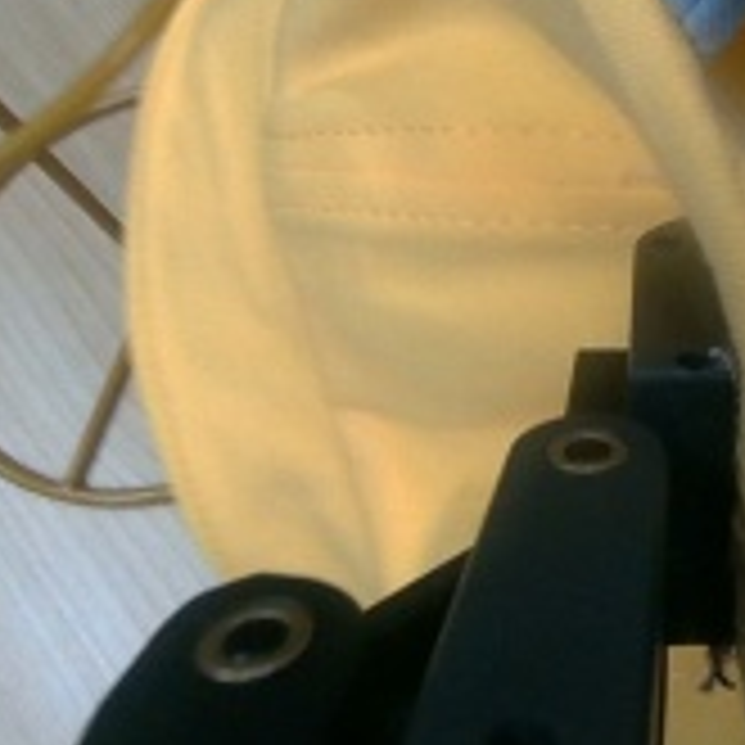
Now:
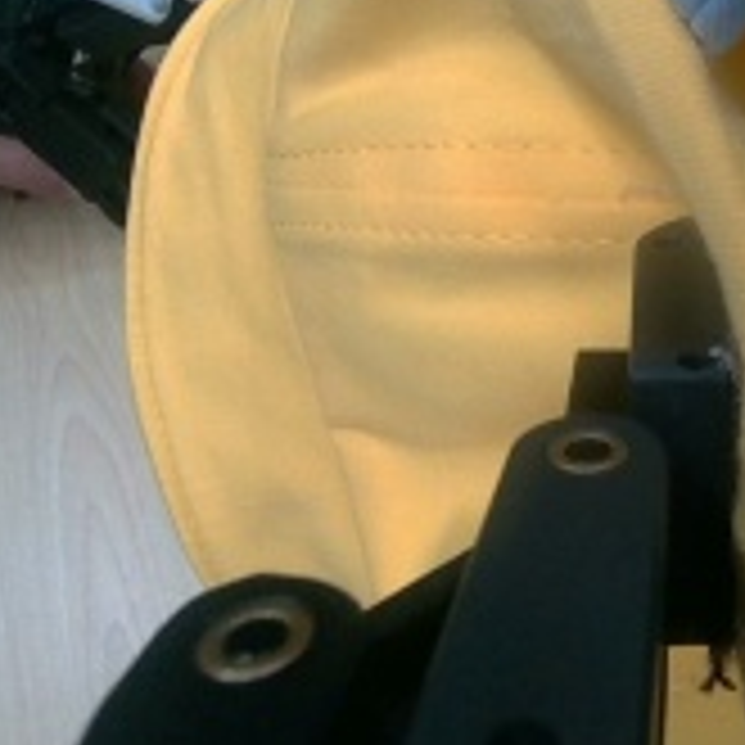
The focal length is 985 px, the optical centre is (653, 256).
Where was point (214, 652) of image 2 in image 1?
on the gripper
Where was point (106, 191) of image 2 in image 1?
out of view
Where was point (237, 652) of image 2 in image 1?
on the gripper
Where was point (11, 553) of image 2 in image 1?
out of view
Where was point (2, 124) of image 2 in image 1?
out of view
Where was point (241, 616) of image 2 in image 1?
on the gripper
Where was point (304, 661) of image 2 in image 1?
on the gripper
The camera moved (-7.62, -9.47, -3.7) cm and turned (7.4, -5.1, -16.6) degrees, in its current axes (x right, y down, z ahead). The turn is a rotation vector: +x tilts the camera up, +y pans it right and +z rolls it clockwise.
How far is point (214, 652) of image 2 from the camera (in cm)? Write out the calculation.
Match in image 1: it moves with the camera, so can't triangulate
Depth by eye ≈ 5.6 cm
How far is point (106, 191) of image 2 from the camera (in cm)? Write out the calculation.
Match in image 1: out of view, so can't triangulate
Depth by eye ≈ 39.2 cm
